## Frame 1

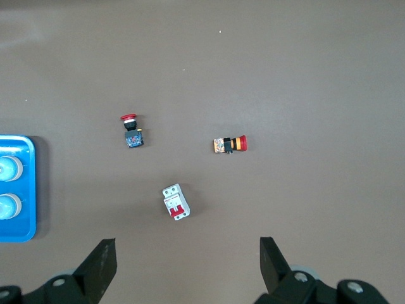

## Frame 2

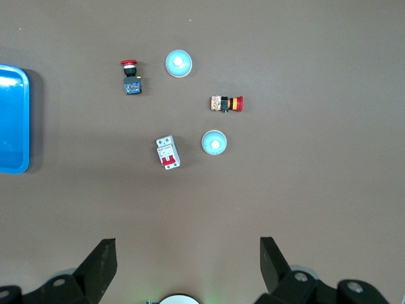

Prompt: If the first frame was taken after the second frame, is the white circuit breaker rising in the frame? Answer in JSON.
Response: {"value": "no"}

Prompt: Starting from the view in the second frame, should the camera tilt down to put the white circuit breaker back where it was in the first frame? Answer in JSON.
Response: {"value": "no"}

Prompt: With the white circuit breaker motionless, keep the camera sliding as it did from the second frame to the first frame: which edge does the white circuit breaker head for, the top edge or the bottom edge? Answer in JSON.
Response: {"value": "the bottom edge"}

